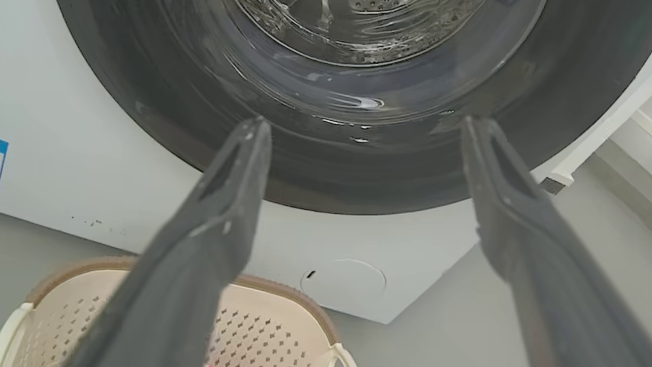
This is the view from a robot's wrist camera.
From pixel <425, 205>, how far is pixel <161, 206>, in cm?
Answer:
29.8 cm
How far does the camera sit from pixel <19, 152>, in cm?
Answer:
53.8 cm
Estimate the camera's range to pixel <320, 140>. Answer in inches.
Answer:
19.3 in
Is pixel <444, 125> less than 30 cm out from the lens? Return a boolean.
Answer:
false
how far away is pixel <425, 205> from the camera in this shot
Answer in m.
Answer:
0.515 m
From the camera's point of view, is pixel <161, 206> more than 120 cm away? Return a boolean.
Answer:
false
